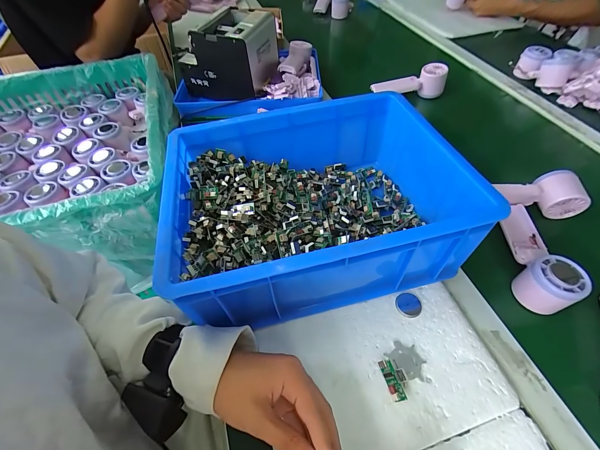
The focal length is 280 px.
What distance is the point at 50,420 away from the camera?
0.192 m

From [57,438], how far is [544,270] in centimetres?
48.5

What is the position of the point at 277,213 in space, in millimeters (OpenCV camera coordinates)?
(-29, -15, 359)

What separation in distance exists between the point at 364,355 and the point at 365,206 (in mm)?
196

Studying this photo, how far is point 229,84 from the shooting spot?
58.2cm

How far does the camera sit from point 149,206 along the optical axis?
43.1 centimetres

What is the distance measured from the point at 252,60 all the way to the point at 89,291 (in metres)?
0.475

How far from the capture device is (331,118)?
1.353 feet

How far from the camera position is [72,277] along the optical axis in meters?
0.297

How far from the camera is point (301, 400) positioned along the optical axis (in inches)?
9.47

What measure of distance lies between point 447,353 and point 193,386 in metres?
0.267

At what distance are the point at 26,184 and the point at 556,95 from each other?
1094mm

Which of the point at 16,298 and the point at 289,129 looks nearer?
the point at 16,298

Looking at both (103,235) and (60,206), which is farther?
(103,235)

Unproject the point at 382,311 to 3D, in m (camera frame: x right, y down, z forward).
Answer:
(0.101, 0.106, 0.340)

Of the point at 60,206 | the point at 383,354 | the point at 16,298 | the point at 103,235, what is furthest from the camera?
the point at 103,235

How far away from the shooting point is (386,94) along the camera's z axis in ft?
1.332

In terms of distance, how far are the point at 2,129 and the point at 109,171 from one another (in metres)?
0.333

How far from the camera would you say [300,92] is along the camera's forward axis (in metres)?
0.589

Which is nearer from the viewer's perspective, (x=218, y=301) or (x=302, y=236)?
(x=218, y=301)

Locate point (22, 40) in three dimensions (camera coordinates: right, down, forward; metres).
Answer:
(-0.661, -0.439, 0.662)

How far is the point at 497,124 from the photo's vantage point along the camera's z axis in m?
0.995

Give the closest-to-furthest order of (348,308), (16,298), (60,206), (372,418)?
1. (16,298)
2. (372,418)
3. (348,308)
4. (60,206)
